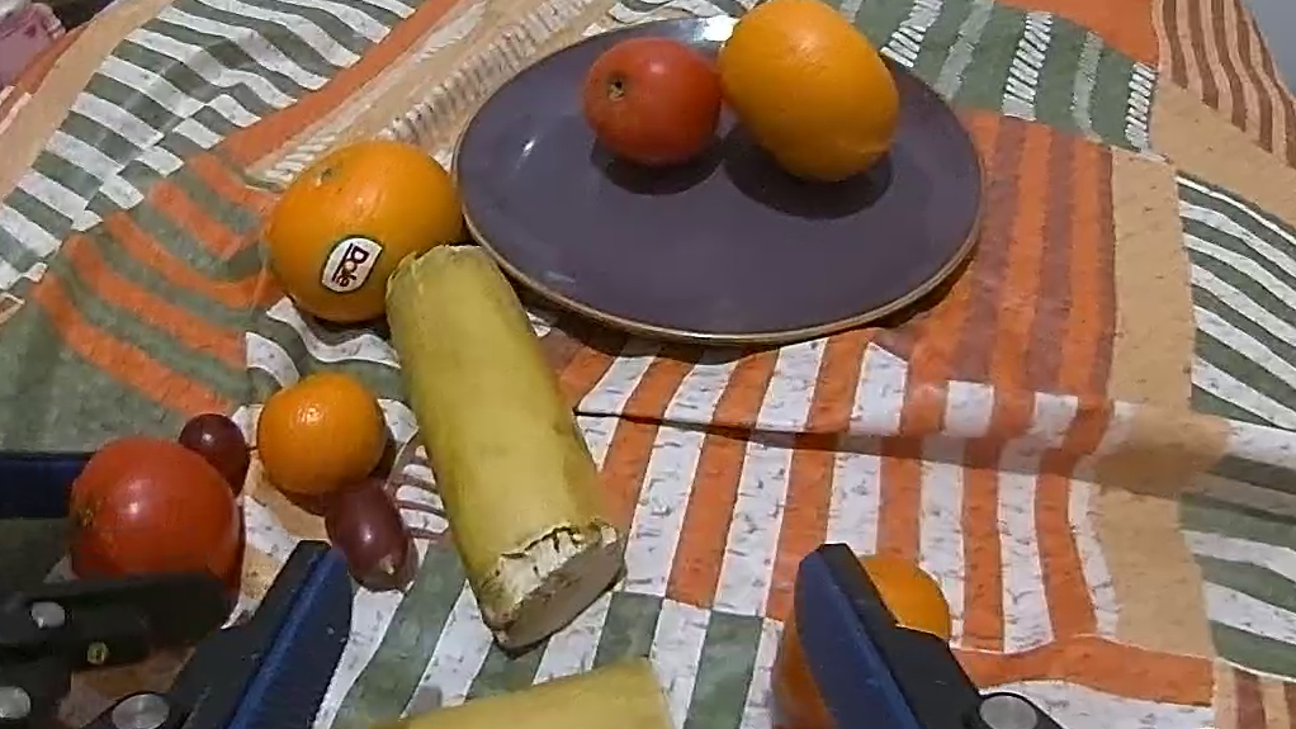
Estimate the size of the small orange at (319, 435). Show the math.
Real size ≈ 2.9 cm
Edge pixels: (300, 381), (339, 488)
Apparent size = √((339 - 300)² + (488 - 381)²) = 114 px
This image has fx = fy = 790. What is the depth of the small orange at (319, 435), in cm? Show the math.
Depth = focal length × real size / apparent size = 790 × 2.9 / 114 = 20.1 cm
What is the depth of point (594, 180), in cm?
28.7
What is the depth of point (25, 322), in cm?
23.4
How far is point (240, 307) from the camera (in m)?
0.262
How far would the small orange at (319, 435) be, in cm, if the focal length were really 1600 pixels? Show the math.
Depth = focal length × real size / apparent size = 1600 × 2.9 / 114 = 40.7 cm
